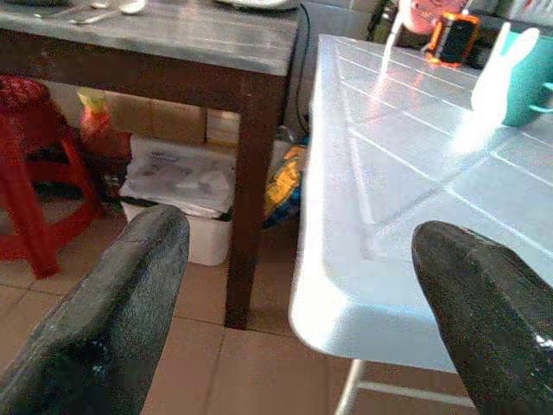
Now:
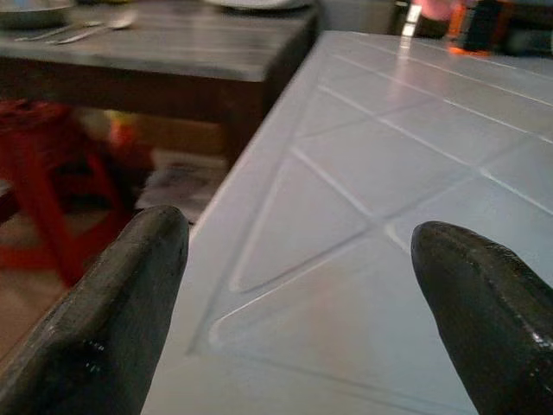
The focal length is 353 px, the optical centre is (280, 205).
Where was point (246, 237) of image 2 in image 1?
[357, 191]
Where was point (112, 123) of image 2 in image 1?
[86, 108]
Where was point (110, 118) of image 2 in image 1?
[83, 103]
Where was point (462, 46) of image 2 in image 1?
[440, 57]
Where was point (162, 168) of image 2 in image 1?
[142, 156]
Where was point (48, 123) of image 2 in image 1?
[27, 104]
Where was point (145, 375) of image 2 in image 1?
on the gripper
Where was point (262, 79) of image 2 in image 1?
[285, 73]
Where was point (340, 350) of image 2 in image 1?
hidden
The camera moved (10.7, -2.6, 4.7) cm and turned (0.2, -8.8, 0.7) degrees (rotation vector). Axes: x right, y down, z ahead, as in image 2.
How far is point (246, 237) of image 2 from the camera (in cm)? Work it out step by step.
Match in image 1: (357, 191)
Lens distortion: small
Corrected for the turn = (357, 191) rotated by (-0.2, 8.8, -0.7) degrees = (416, 190)
Shift in x = 416 - 246 = 170 px
Pixels from centre = 416 - 280 = 136 px
Depth = (focal length * move right - pixels from centre * move ahead) / shift = (353 * 10.7 - 136 * 4.7) / 170 = (3777.1 - 639.2) / 170 = 3137.9 / 170 = 18.5 cm
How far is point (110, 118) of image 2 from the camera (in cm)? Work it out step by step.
Match in image 1: (83, 103)
Lens distortion: small
Corrected for the turn = (83, 103) rotated by (-0.2, 8.8, -0.7) degrees = (148, 113)
Shift in x = 148 - 110 = 38 px
Pixels from centre = 148 - 280 = -132 px
Depth = (focal length * move right - pixels from centre * move ahead) / shift = (353 * 10.7 - (-132) * 4.7) / 38 = (3777.1 - (-620.4)) / 38 = 4397.5 / 38 = 115.7 cm
